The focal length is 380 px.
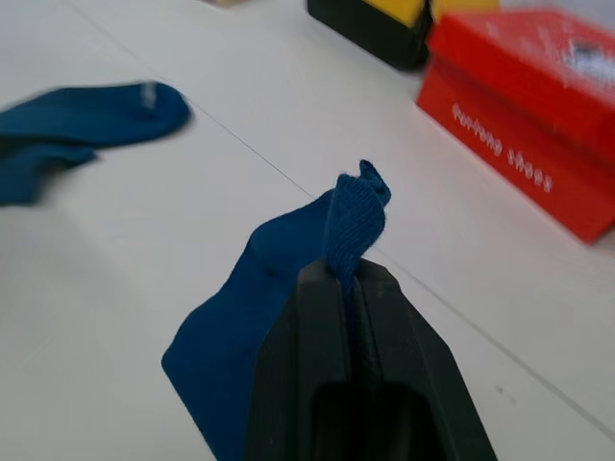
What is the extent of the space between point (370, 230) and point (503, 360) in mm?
206

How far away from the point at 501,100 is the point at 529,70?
4.0 cm

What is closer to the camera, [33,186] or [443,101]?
[33,186]

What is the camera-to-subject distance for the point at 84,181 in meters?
0.279

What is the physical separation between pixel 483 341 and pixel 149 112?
1.037 feet

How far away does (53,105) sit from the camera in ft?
0.961

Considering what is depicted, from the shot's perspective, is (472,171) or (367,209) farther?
(472,171)

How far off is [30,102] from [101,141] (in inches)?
2.52

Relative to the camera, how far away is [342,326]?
6.6 centimetres

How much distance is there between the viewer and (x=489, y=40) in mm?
329

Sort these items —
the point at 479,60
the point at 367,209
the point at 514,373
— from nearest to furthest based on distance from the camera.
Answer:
1. the point at 367,209
2. the point at 514,373
3. the point at 479,60

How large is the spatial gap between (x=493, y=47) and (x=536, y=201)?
0.146 meters

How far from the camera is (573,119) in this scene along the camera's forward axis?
288 mm

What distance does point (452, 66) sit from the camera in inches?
14.71

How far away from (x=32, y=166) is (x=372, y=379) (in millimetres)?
290

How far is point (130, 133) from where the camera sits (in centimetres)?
30.6

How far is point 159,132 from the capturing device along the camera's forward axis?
0.316 metres

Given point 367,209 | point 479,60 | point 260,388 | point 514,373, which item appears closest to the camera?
point 260,388

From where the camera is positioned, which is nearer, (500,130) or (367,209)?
(367,209)

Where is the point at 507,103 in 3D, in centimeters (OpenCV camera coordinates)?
(18.0, -11.4, 33.6)

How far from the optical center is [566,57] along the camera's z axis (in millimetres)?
324

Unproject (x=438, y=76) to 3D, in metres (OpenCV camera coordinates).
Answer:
(0.138, -0.162, 0.395)

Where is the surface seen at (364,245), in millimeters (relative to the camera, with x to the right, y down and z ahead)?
(13, 4, 86)
